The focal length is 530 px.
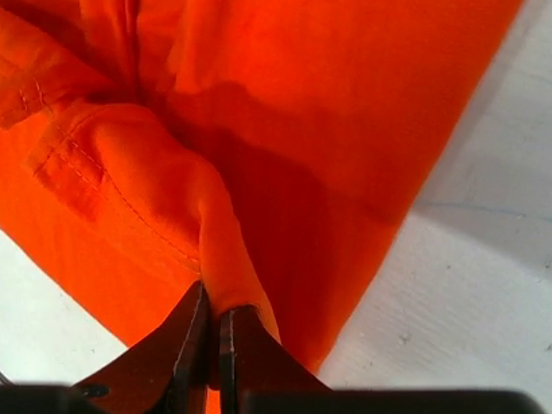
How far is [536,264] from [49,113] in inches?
6.76

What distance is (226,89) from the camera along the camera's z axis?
0.186 m

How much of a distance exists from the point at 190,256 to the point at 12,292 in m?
0.278

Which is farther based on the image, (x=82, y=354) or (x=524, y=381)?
(x=82, y=354)

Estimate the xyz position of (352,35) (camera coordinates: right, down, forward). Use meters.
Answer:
(0.022, -0.050, 0.157)

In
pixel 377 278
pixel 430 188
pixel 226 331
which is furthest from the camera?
pixel 377 278

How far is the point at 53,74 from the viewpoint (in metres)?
0.191

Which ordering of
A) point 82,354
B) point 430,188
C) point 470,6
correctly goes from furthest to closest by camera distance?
point 82,354 > point 430,188 > point 470,6

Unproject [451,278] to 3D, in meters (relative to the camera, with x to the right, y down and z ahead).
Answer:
(0.057, 0.024, 0.175)

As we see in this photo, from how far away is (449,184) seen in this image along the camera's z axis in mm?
164

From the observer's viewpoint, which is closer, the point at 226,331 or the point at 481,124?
the point at 226,331

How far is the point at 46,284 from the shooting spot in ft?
1.090

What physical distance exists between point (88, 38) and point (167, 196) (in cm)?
9.5

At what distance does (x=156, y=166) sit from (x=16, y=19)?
10.0 centimetres

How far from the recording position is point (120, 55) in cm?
20.7

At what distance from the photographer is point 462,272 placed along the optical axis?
0.172 m

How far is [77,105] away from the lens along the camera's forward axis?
18.7 centimetres

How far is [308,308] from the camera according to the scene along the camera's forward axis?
0.201m

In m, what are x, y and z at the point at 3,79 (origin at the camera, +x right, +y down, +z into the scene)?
(-0.105, -0.049, 0.197)

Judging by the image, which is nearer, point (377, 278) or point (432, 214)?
point (432, 214)

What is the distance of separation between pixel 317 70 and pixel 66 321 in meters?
0.257

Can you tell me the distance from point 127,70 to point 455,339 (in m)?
0.159

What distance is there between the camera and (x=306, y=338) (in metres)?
0.208
